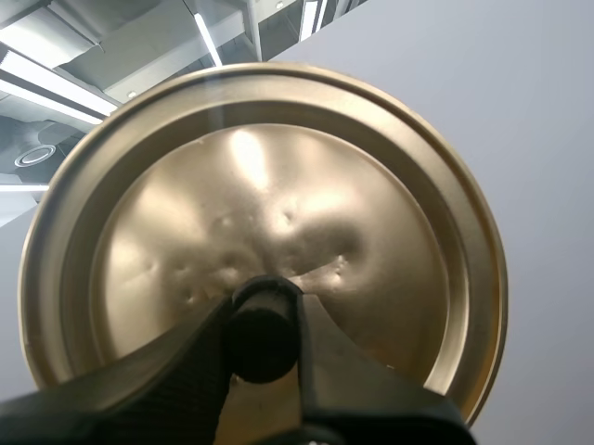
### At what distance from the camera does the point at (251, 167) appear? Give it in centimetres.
I'd say 15.1 cm.

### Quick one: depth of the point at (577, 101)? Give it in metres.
It's 0.353 m away.

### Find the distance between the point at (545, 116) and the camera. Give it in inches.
Roughly 13.9 in.

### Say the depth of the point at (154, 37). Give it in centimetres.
It's 163.1 cm away.

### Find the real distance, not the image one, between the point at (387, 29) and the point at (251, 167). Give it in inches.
Estimated: 10.9 in.

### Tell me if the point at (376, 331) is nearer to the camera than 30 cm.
yes

